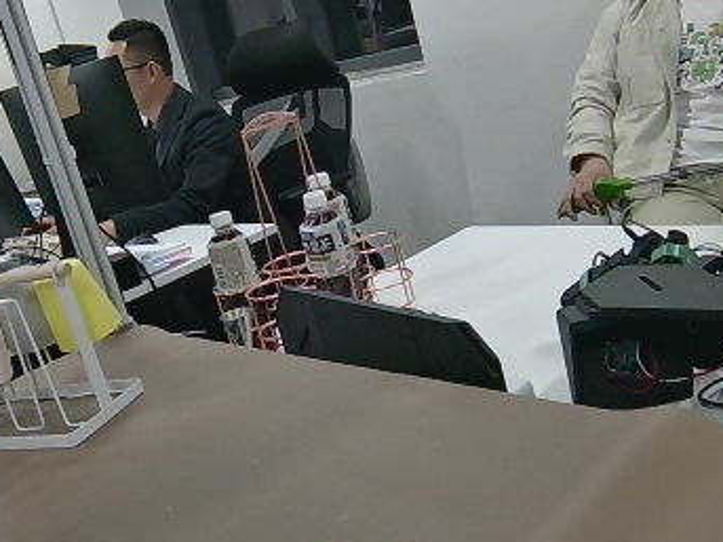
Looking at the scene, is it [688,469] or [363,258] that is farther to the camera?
[363,258]

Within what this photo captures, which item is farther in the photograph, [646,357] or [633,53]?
[633,53]

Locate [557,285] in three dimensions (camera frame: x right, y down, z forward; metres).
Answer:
(0.264, 0.020, 1.346)

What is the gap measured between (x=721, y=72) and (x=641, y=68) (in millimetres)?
148

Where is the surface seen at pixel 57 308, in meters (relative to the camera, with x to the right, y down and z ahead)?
(-0.324, 0.040, 1.018)

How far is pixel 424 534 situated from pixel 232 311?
620mm

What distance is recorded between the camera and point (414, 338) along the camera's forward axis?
94.6cm

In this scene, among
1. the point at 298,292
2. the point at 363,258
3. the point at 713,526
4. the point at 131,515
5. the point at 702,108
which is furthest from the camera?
the point at 702,108

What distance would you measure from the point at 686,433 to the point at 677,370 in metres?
0.248

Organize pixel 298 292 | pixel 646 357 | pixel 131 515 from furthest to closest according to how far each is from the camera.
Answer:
pixel 298 292 → pixel 646 357 → pixel 131 515

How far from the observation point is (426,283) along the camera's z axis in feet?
4.904

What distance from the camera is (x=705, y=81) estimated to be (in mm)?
1895

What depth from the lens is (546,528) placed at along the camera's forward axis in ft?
2.063

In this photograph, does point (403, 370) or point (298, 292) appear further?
point (298, 292)

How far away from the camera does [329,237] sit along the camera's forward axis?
1.296 metres

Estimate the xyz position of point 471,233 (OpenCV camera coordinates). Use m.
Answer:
(0.188, -0.065, 1.704)

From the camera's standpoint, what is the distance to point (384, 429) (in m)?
0.824

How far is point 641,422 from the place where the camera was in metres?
0.724

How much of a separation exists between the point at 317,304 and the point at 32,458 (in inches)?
13.53

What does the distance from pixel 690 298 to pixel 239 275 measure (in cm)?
63.9

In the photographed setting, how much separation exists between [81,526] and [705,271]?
60.5 centimetres

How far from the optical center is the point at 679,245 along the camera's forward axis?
1053 mm

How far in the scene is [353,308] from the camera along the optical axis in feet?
3.370
